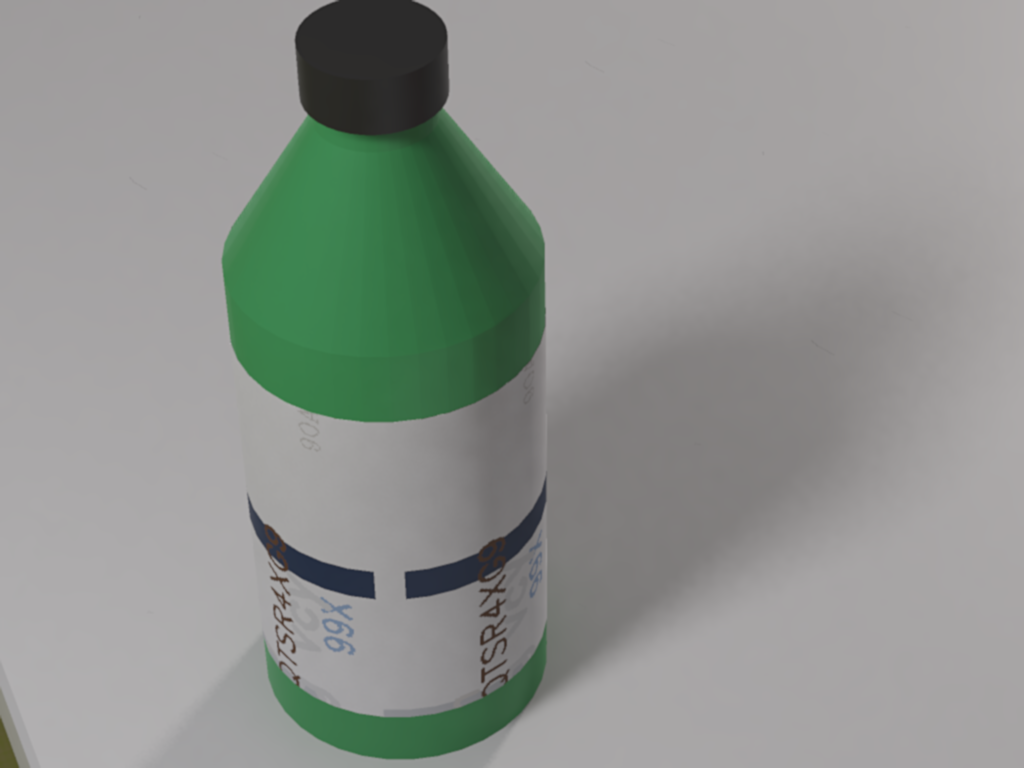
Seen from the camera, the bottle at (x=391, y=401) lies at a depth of 51 cm.
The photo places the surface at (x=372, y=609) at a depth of 55 cm.
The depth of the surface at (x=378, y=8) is 50 cm.
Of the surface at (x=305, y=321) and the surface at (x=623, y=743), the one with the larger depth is the surface at (x=623, y=743).
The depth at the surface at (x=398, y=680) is 57 cm.
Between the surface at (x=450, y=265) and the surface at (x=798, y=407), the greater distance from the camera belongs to the surface at (x=798, y=407).
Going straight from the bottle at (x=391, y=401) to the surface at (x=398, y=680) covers 8 cm.
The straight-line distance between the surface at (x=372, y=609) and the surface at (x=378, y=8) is 13 cm.
